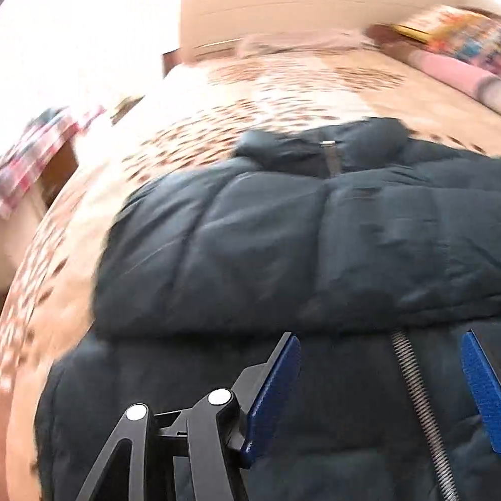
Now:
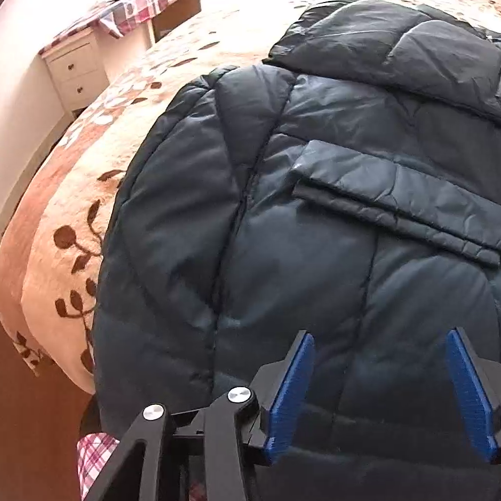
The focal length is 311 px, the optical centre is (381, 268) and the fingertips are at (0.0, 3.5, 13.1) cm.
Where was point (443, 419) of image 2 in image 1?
out of view
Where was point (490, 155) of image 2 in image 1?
[339, 383]
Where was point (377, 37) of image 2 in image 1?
[160, 262]
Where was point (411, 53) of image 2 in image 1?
[199, 273]
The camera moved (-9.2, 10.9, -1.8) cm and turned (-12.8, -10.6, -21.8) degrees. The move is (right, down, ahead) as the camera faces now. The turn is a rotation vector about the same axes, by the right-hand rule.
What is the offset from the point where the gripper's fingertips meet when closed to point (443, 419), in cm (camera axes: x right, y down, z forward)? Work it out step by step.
In image 1: out of view, so can't triangulate
Depth ≈ 14.0 cm
Right of the camera ≈ 3.1 cm
Down from the camera ≈ 7.6 cm
From the fingertips = (right, down, depth) - fingertips = (3.1, 7.6, 14.0) - (0.0, 3.5, 13.1) = (3.1, 4.1, 0.9) cm
If I closed now, would that point be between the fingertips? no
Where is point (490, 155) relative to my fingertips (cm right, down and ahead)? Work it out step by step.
In image 1: (339, 383)
Lens distortion: too large to triangulate
Depth ≈ 21.6 cm
Right of the camera ≈ 8.3 cm
Down from the camera ≈ -8.6 cm
From the fingertips = (right, down, depth) - fingertips = (8.3, -8.6, 21.6) - (0.0, 3.5, 13.1) = (8.3, -12.1, 8.5) cm
If I closed now, would that point be between the fingertips? no
